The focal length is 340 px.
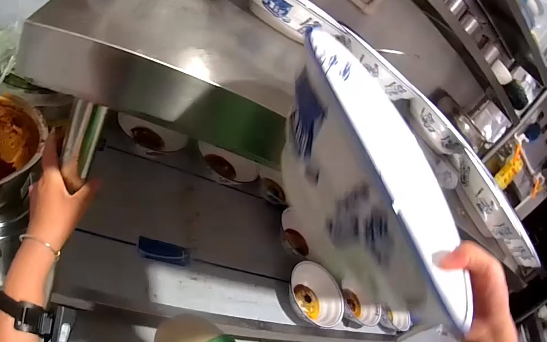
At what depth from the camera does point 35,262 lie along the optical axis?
0.314m

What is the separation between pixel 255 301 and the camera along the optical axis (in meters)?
0.921

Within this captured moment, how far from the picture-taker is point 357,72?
1.074ft

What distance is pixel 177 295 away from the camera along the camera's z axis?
78.1 centimetres

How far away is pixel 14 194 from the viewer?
1.677ft

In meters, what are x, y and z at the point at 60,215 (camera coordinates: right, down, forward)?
(-0.257, 0.049, 0.356)

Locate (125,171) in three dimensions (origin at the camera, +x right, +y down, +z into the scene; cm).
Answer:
(-42.2, -0.6, 91.8)

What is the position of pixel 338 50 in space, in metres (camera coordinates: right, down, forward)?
(0.064, -0.110, 0.298)

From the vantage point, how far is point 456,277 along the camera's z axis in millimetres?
280

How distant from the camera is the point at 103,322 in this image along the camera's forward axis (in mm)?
776

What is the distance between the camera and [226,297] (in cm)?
86.3

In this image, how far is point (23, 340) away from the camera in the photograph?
10.52 inches
